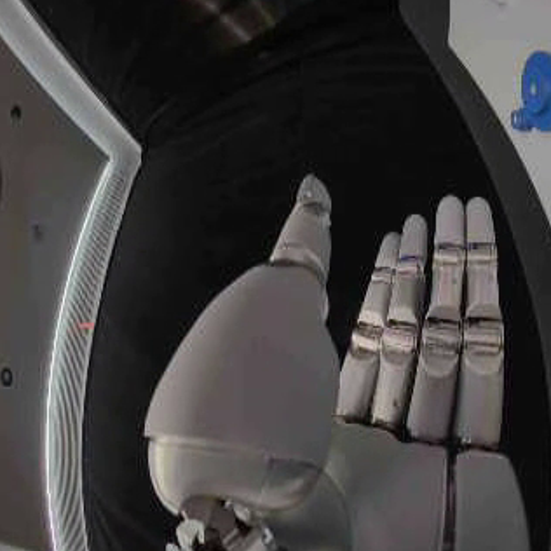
Quick check: how far is the spot at pixel column 150, row 150 from the spot at pixel column 142, row 297?
A) 87 cm
B) 128 cm
A)
When you look at this picture and think about how far things are from the camera, which would you say is nearer, the spot at pixel column 119, row 203 or the spot at pixel column 142, row 297?
A) the spot at pixel column 142, row 297
B) the spot at pixel column 119, row 203
A)
How far is the spot at pixel column 150, row 150 from me, looking through this camera?
A) 135 cm
B) 86 cm
C) 212 cm
D) 333 cm
A)
Depth estimate for the spot at pixel column 108, row 251, please.
A) 55 cm
B) 26 cm
C) 254 cm
D) 118 cm
D)
please estimate depth for the spot at pixel column 121, row 194
A) 391 cm
B) 128 cm
C) 73 cm
D) 223 cm
B)
So is the spot at pixel column 204, row 72 further from the camera than 200 cm, would you say?
A) Yes
B) No
B)
Need depth of the spot at pixel column 171, row 88 from the camera.
A) 67 cm
B) 115 cm
B)
